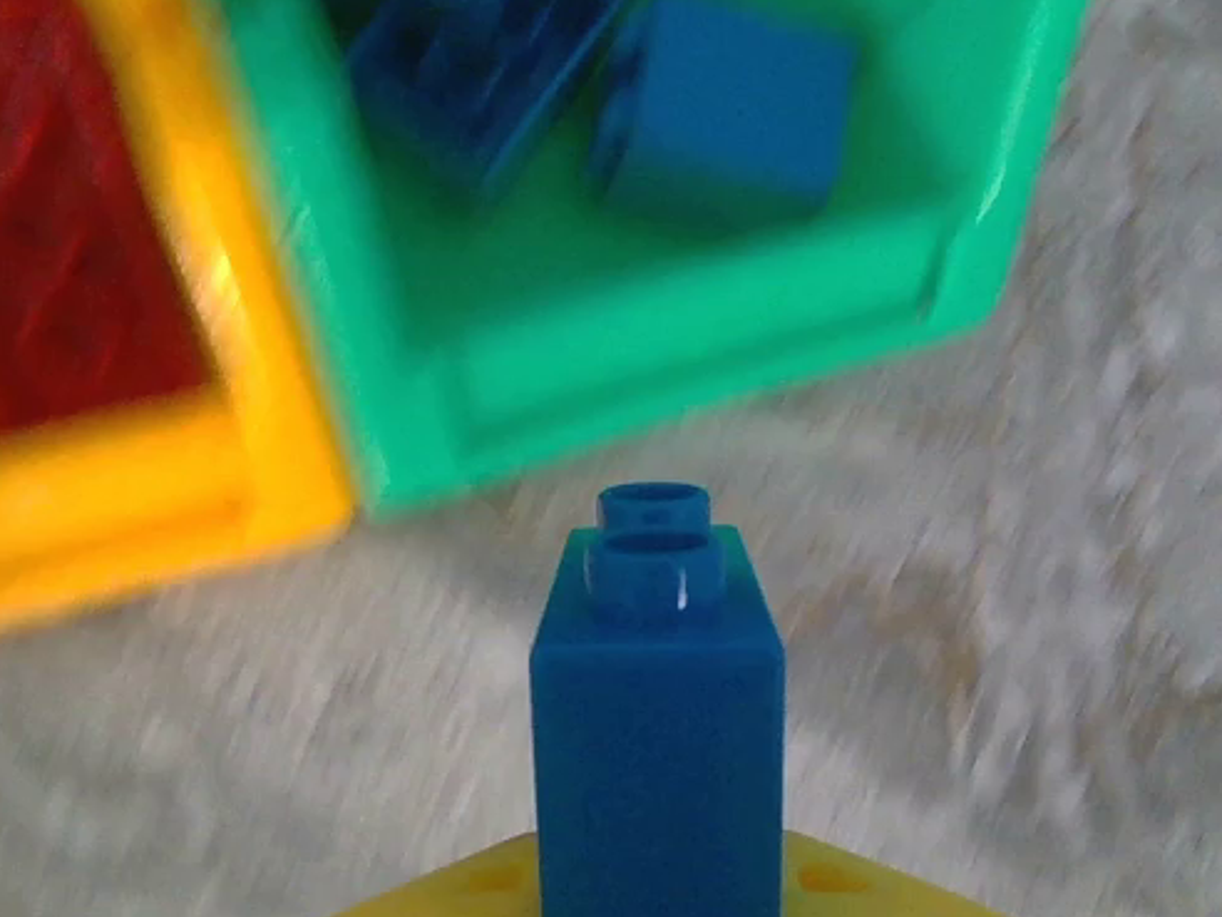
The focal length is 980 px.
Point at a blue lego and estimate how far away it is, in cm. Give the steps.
Location: (659, 647)
Opposite edges: (537, 802), (781, 802)
Size in the image = 781 - 537 = 244 px
True size ≈ 1.6 cm
Distance from the camera = focal length × true size / size in the image = 980 × 1.6 / 244 = 6.4 cm
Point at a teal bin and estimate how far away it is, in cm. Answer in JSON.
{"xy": [520, 331], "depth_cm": 14.7}
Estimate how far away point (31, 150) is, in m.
0.14
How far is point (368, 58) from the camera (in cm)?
16.8
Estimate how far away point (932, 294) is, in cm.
17.7
